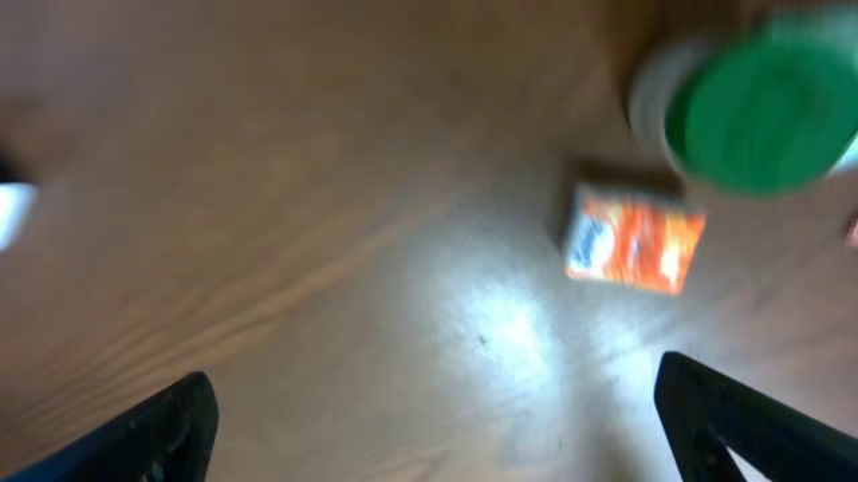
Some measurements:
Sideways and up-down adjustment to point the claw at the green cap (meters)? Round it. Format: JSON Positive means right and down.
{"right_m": 0.14, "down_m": -0.04}
